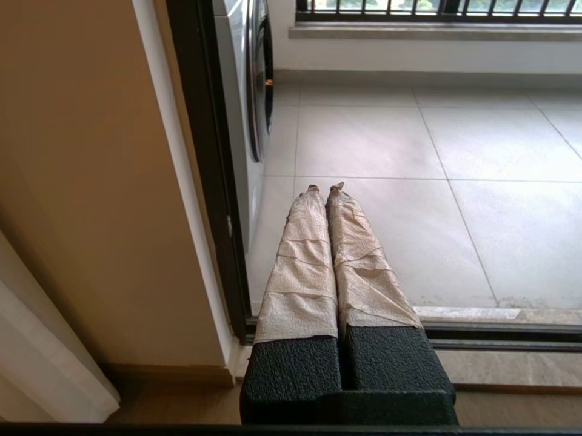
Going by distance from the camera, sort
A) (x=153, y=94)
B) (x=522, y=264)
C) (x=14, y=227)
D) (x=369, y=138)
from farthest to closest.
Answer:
(x=369, y=138) > (x=522, y=264) > (x=14, y=227) > (x=153, y=94)

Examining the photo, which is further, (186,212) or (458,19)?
(458,19)

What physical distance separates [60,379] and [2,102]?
1.621ft

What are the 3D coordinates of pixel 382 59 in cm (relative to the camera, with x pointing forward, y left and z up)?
(199.7, -45.9, 79.7)

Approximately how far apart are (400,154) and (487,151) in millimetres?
363

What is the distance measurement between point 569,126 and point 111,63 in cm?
198.4

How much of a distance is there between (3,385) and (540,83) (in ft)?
8.055

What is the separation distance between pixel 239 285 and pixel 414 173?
97.9 cm

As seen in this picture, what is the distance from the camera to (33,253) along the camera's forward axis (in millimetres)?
658

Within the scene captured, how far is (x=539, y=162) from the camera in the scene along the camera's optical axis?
5.230ft

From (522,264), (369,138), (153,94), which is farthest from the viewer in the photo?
(369,138)

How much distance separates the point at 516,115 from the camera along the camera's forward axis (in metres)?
1.837

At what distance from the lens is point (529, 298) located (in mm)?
1143

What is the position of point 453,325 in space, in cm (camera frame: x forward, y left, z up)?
(101.3, -41.7, -27.7)

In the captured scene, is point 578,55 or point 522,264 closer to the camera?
point 522,264

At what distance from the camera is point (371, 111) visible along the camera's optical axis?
1877mm

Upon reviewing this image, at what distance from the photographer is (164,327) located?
0.805m

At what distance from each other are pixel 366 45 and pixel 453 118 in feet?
1.827

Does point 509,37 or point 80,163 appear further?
point 509,37

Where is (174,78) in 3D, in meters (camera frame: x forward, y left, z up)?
(0.498, 0.146, 0.175)

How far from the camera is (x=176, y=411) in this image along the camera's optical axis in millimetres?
911

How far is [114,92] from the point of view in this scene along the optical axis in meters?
0.439

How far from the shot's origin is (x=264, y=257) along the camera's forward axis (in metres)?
1.276
